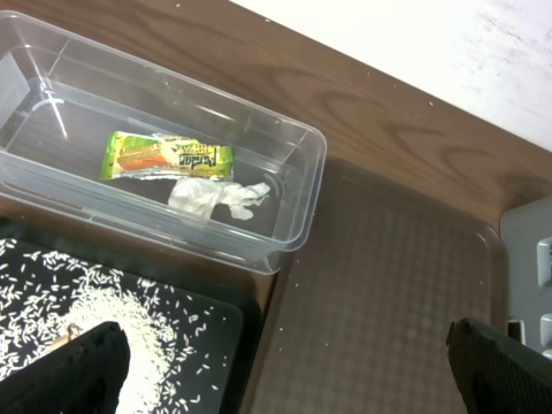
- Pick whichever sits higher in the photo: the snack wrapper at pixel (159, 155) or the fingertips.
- the snack wrapper at pixel (159, 155)
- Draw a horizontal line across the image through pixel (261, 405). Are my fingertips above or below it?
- above
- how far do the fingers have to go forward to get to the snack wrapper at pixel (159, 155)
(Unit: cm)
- 32.0 centimetres
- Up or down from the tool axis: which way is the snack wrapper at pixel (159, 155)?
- down
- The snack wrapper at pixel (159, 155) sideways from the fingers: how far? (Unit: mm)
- left by 138 millimetres
